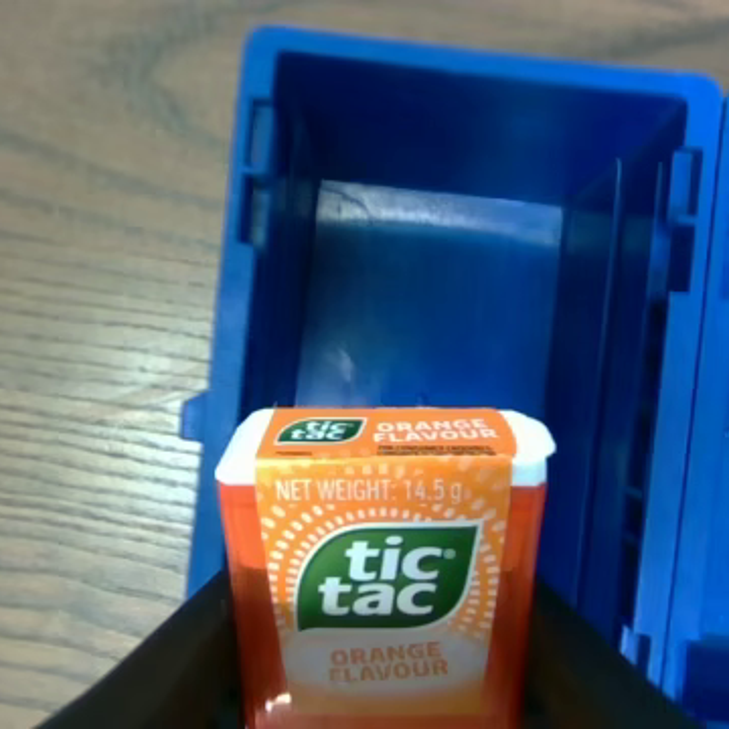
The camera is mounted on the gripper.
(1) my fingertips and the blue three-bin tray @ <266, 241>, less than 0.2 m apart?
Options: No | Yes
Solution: Yes
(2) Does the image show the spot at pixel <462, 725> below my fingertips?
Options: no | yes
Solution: yes
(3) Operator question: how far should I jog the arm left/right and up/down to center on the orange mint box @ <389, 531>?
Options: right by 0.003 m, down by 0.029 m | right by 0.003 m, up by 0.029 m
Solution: right by 0.003 m, up by 0.029 m
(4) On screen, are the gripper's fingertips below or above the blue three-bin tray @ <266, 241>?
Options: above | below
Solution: below
